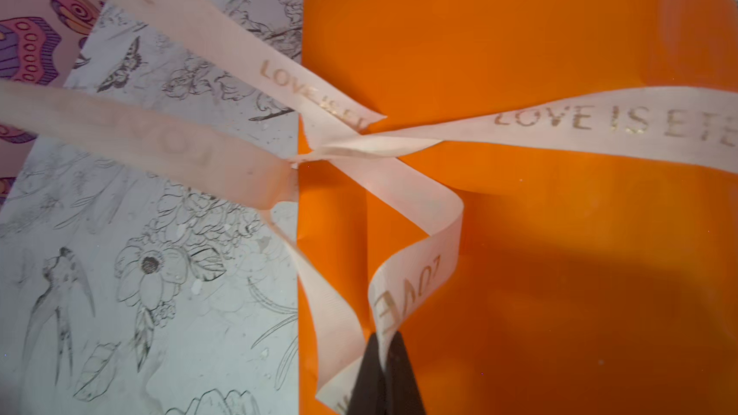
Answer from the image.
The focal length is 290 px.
- range to the orange paper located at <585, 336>: 10.0 centimeters
- lateral correction for the cream lettered ribbon located at <714, 129>: Right
- the orange paper horizontal side vs hand: Right
- Wrist image vertical direction from the tool axis for the cream lettered ribbon located at <714, 129>: Up
